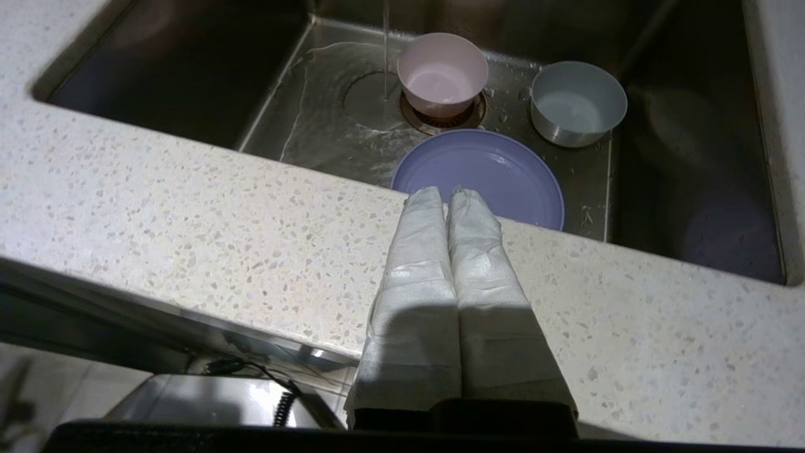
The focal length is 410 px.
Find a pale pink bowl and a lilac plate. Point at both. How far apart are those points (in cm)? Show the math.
Pale pink bowl: at (443, 68), depth ≈ 57.9 cm
Lilac plate: at (468, 158), depth ≈ 51.3 cm
Offset across the image ≈ 14.3 cm
Depth offset = 57.9 - 51.3 = 6.6 cm
Straight-line distance = √(offset across the image² + depth offset²) = √(14.3² + 6.6²) = 15.7 cm
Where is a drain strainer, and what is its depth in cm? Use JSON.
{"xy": [468, 120], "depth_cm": 56.7}
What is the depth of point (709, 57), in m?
0.39
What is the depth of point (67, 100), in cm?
30.0
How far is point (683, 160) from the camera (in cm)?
38.9
